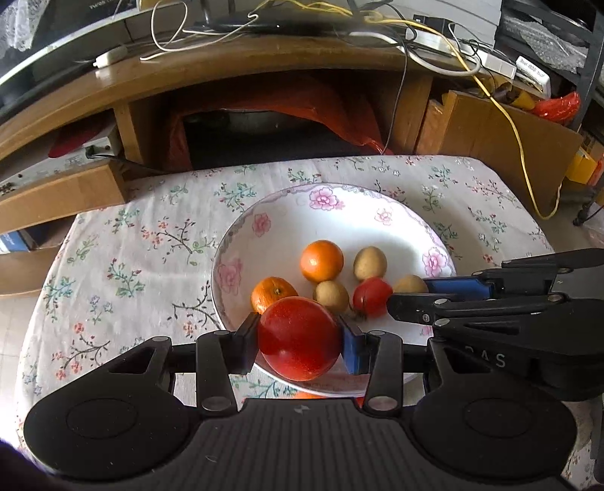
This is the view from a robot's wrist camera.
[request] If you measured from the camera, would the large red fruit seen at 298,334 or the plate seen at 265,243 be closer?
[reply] large red fruit
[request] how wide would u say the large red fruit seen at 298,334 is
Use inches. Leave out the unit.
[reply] 1.4
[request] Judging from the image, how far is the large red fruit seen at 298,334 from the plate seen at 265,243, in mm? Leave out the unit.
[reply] 126
